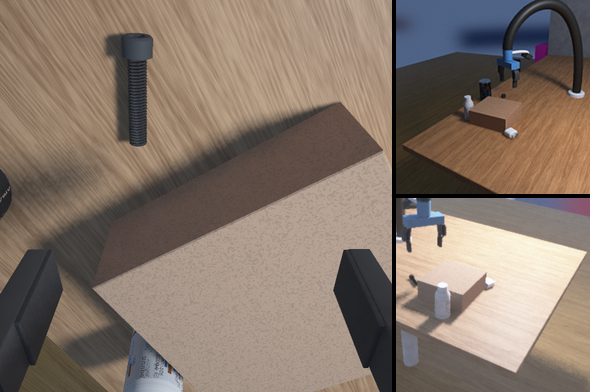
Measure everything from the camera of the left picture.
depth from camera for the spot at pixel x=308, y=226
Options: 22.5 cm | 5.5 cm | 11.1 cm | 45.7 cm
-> 22.5 cm
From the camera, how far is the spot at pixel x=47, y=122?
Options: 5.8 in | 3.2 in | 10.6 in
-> 10.6 in
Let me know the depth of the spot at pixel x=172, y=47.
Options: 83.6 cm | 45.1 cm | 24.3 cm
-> 24.3 cm
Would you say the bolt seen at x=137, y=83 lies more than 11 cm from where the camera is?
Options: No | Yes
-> Yes
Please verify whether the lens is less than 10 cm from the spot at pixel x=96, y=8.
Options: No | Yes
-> No
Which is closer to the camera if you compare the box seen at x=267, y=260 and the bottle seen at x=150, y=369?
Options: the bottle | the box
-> the box
